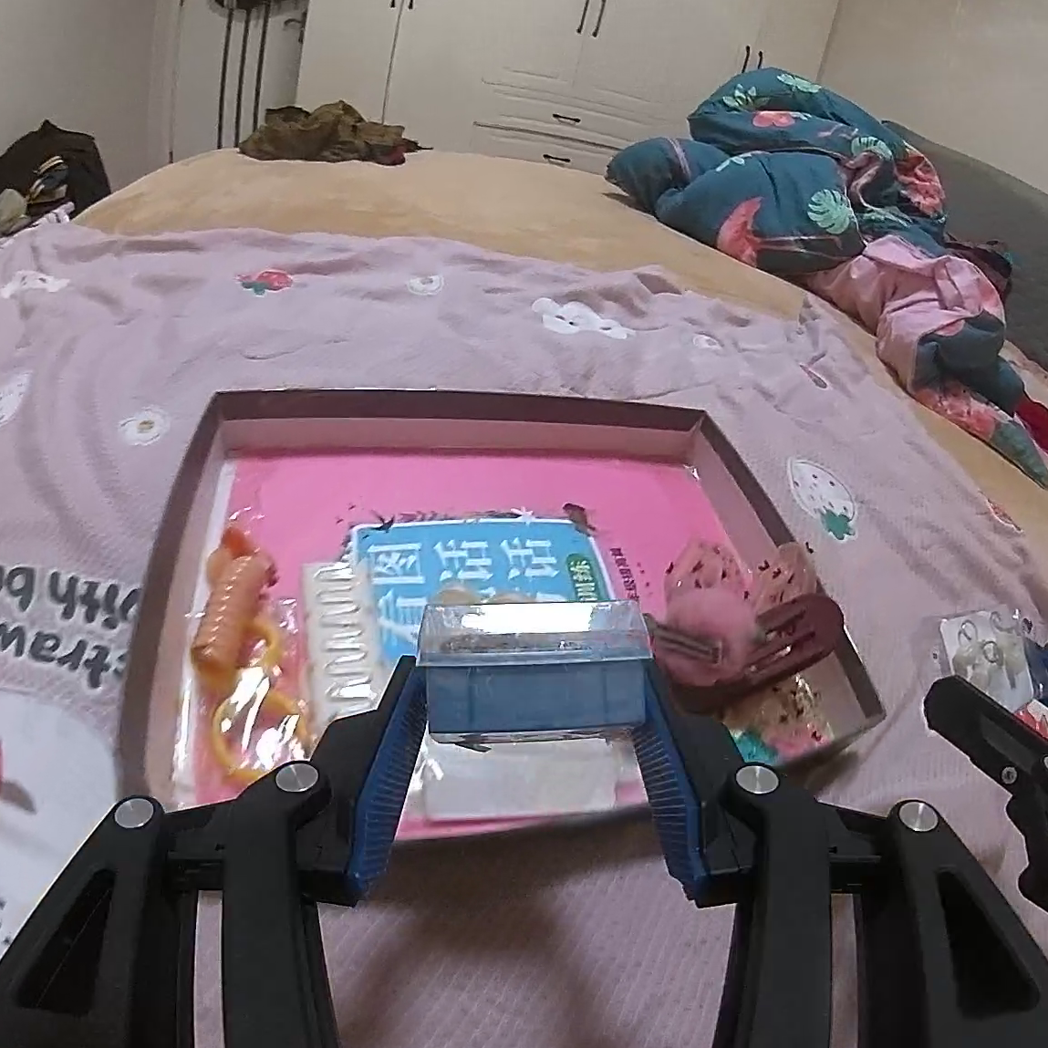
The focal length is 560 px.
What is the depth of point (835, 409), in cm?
46.8
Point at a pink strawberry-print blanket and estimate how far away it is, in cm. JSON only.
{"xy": [522, 987], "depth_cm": 14.1}
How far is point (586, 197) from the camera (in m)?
1.088
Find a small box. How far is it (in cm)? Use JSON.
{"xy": [512, 670], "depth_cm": 9.9}
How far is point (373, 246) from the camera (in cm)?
50.0
